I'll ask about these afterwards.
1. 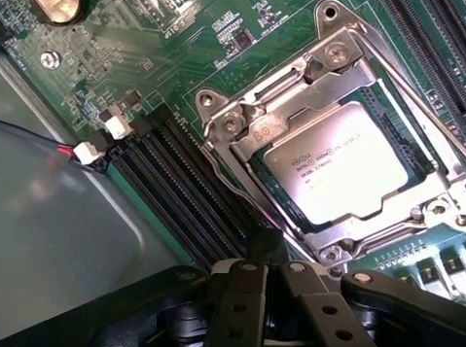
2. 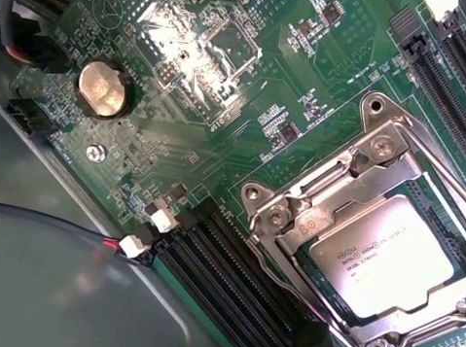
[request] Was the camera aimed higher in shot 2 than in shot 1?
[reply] yes
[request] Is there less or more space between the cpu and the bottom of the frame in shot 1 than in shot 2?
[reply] more
